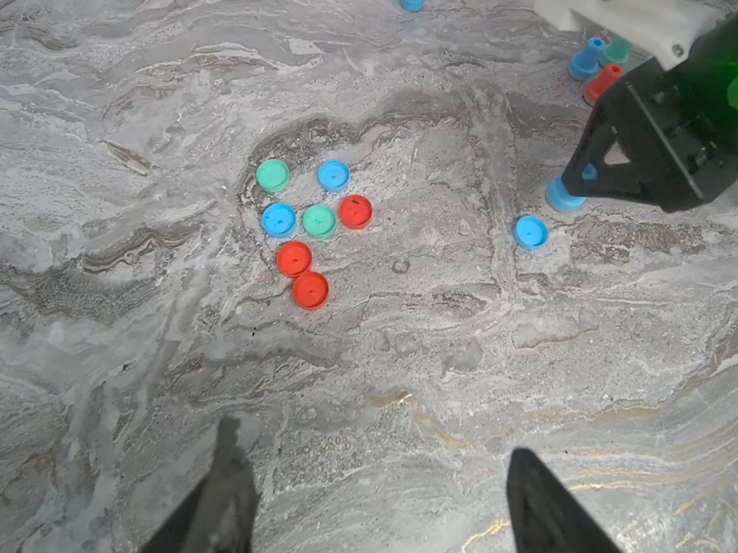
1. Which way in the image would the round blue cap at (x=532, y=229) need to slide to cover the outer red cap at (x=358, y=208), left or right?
left
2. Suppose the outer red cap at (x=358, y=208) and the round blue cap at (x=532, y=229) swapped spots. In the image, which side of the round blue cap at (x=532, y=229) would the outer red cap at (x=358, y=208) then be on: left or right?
right
